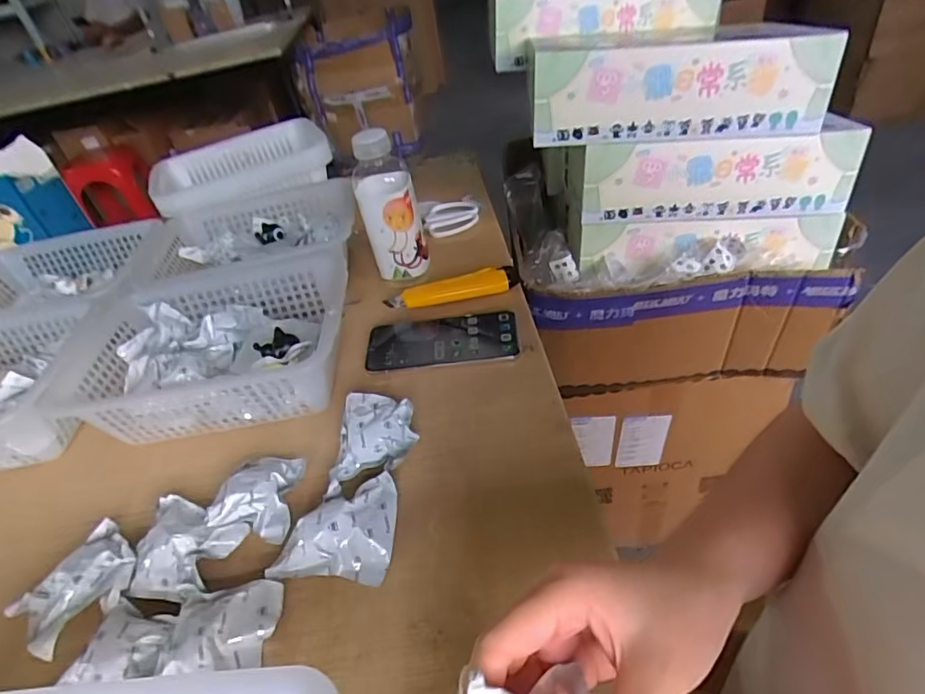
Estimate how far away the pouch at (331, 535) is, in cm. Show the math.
Edge pixels: (265, 570), (387, 570)
Actual size across the view ~ 9.1 cm
Size in the image = 387 - 265 = 122 px
Focal length ~ 530 px
Distance = focal length * actual size / size in the image = 530 * 9.1 / 122 = 39.5 cm
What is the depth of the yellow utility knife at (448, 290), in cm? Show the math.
Edge pixels: (383, 302), (515, 275)
Actual size across the view ~ 15.9 cm
Size in the image = sqrt((515 - 383)**2 + (302 - 275)**2) = 135 px
Distance = focal length * actual size / size in the image = 530 * 15.9 / 135 = 62.4 cm
